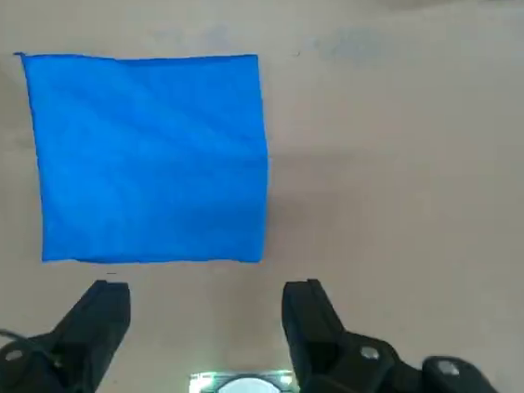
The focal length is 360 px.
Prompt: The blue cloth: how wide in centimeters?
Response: 38.2 centimeters

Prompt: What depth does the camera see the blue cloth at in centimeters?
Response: 59.3 centimeters

